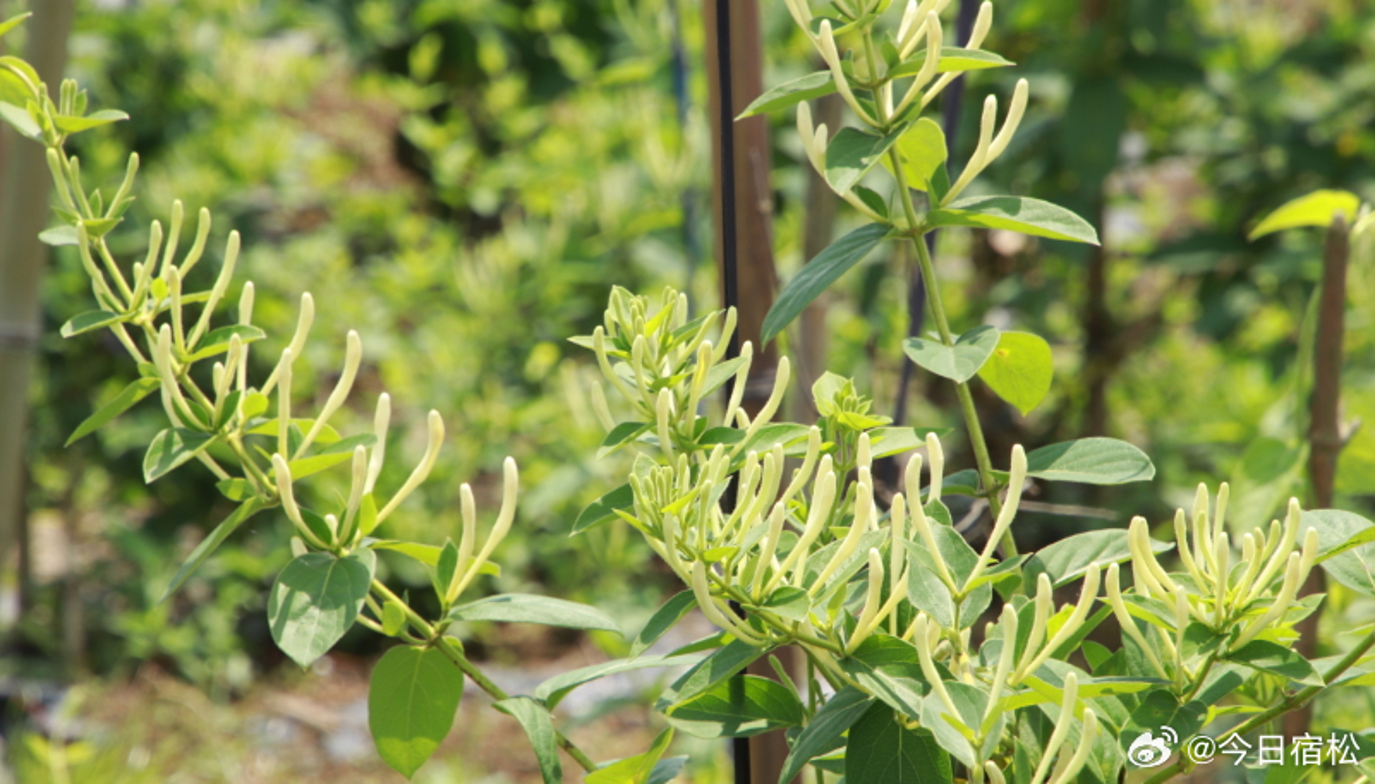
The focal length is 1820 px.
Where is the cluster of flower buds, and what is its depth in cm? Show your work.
Location: (1216, 578)
Edges: (1118, 616), (1317, 539)
Apparent size = sqrt((1317 - 1118)^2 + (616 - 539)^2) = 213 px
Physical size ≈ 5.4 cm
Distance = focal length * physical size / apparent size = 1820 * 5.4 / 213 = 46.1 cm
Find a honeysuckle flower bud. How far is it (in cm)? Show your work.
Location: (495, 530)
Edges: (452, 603), (514, 460)
Apparent size = sqrt((514 - 452)^2 + (603 - 460)^2) = 156 px
Physical size ≈ 4.2 cm
Distance = focal length * physical size / apparent size = 1820 * 4.2 / 156 = 49.0 cm
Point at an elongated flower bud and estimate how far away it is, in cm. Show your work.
Location: (421, 467)
Edges: (380, 522), (443, 421)
Apparent size = sqrt((443 - 380)^2 + (522 - 421)^2) = 119 px
Physical size ≈ 3.2 cm
Distance = focal length * physical size / apparent size = 1820 * 3.2 / 119 = 48.9 cm
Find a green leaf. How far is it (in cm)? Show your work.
Location: (534, 613)
Edges: (448, 611), (615, 621)
Apparent size = sqrt((615 - 448)^2 + (621 - 611)^2) = 167 px
Physical size ≈ 4.8 cm
Distance = focal length * physical size / apparent size = 1820 * 4.8 / 167 = 52.3 cm
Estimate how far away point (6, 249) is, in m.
0.77
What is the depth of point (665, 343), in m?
0.50
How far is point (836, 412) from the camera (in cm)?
51.0
